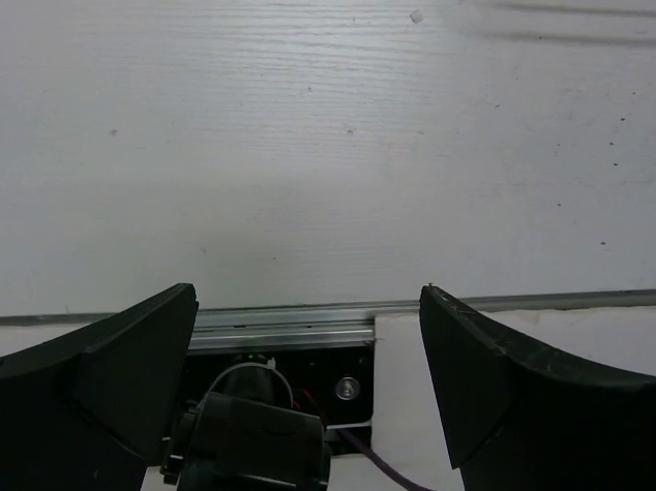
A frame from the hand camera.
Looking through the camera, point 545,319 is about 13.6 inches away.
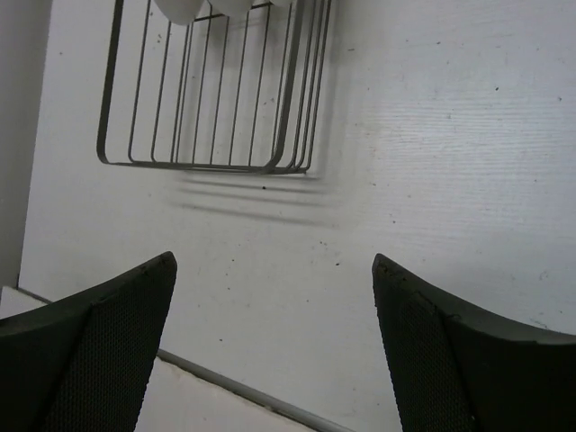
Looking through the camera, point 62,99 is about 26.3 inches away.
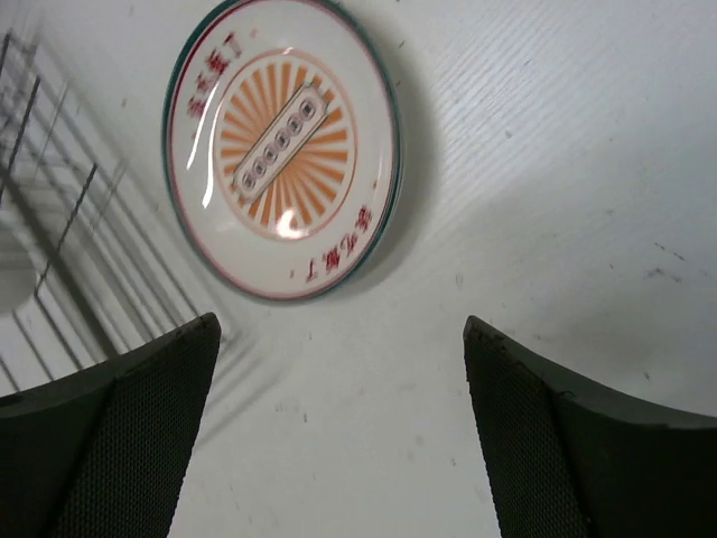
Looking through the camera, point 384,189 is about 10.2 inches away.
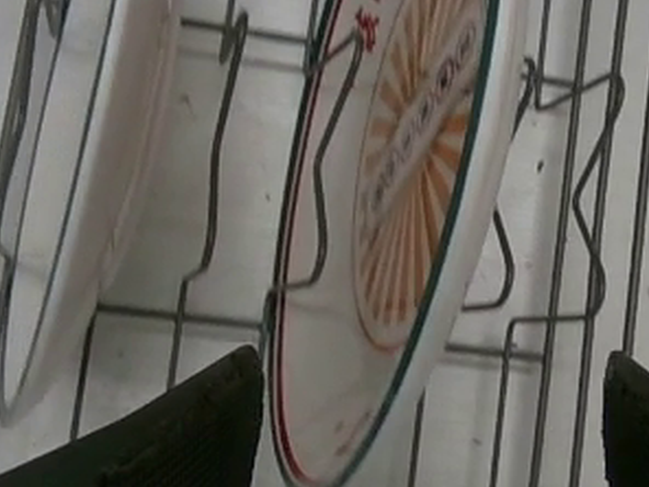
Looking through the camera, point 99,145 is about 7.1 inches away.
